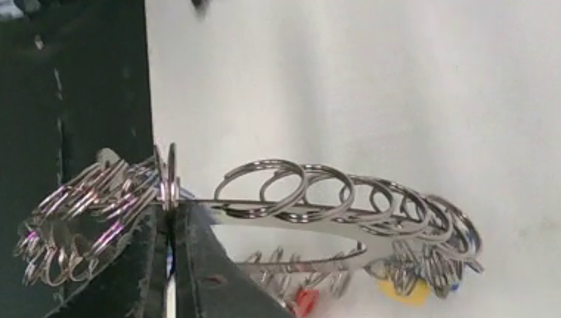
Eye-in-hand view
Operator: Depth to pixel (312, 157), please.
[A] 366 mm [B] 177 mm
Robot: [A] 366 mm
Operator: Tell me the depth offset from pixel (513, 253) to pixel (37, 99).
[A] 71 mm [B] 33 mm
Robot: [A] 71 mm
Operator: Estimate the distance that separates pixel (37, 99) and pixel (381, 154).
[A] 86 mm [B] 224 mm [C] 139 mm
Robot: [B] 224 mm
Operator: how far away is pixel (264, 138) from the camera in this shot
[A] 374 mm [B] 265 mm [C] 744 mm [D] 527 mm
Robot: [A] 374 mm
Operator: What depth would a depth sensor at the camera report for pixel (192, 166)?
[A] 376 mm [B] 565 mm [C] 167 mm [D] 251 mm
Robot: [A] 376 mm
